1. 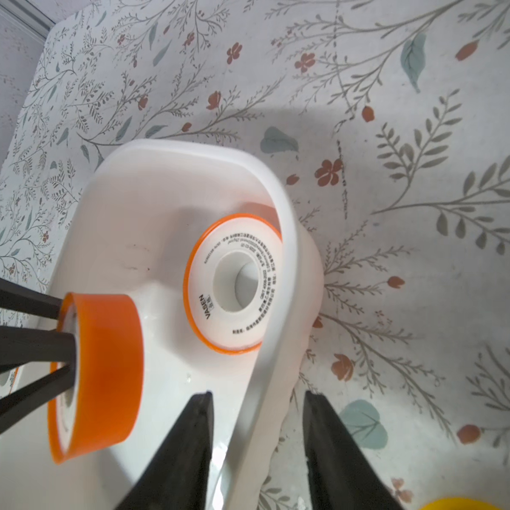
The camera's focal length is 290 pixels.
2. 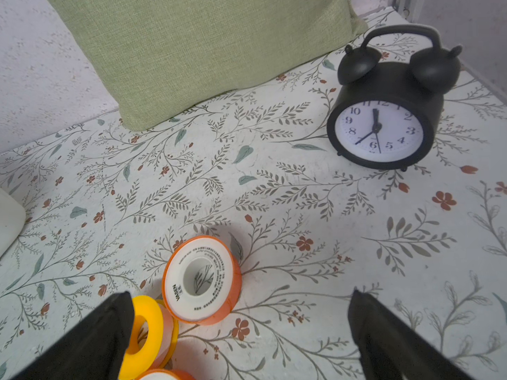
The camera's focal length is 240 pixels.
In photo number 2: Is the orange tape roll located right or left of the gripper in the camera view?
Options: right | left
left
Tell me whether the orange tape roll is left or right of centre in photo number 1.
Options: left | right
left
